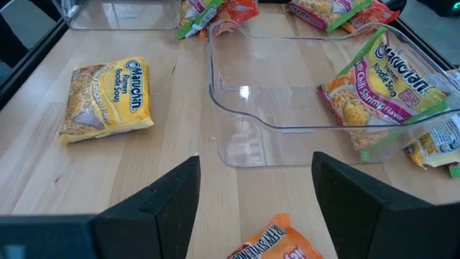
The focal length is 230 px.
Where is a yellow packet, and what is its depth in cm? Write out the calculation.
Position in the image: (108, 111)
Edges: (67, 107), (148, 91)
Apparent size = √((148 - 67)² + (107 - 91)²) = 83 px
True size ≈ 10.2 cm
Depth = focal length × true size / apparent size = 230 × 10.2 / 83 = 28.3 cm
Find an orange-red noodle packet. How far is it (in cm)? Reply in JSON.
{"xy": [277, 243], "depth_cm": 19.6}
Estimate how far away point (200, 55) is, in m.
0.433
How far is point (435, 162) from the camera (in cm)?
28.0
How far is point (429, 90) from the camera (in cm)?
23.5
